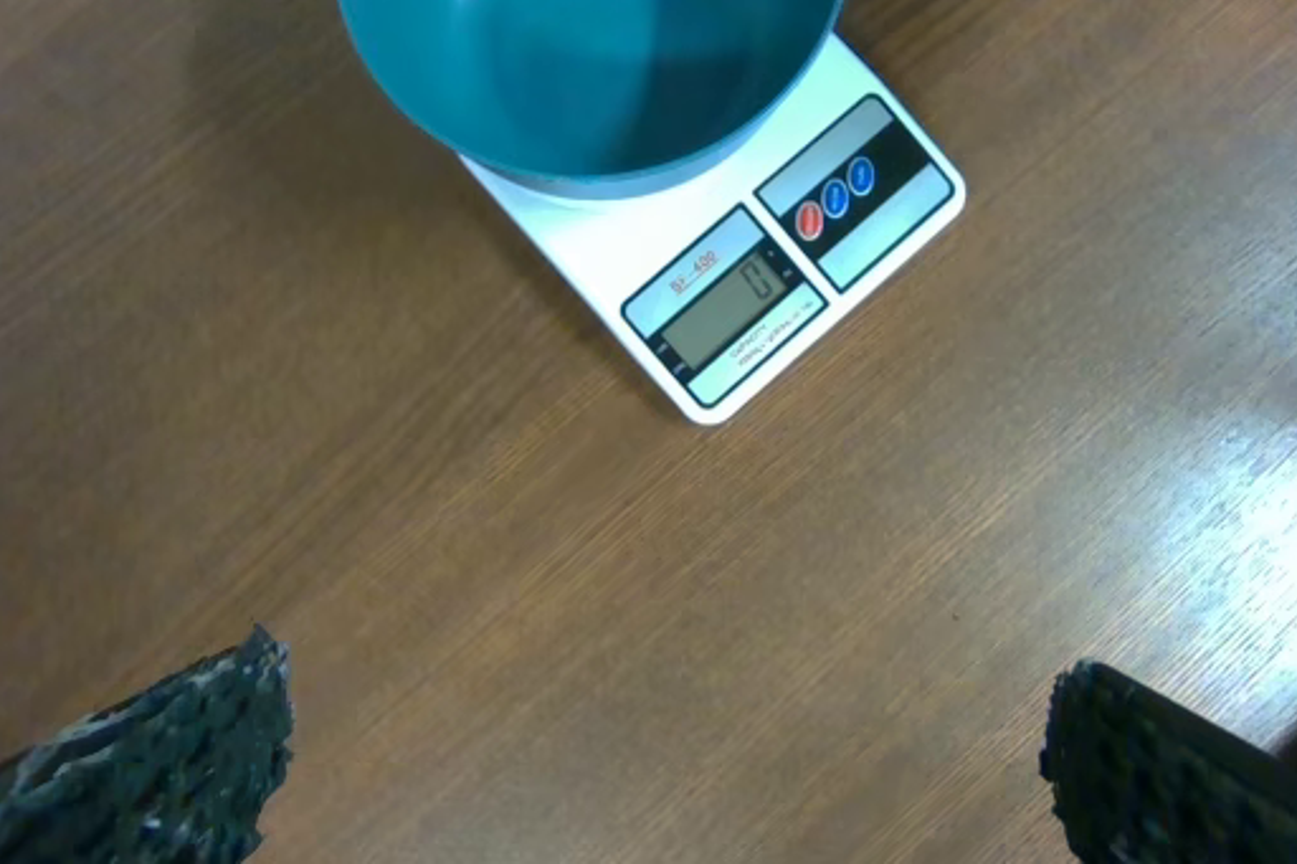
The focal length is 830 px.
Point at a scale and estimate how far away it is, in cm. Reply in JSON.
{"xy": [723, 264], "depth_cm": 33.5}
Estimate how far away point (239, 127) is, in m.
0.37
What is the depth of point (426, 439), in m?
0.35
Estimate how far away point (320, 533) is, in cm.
34.4
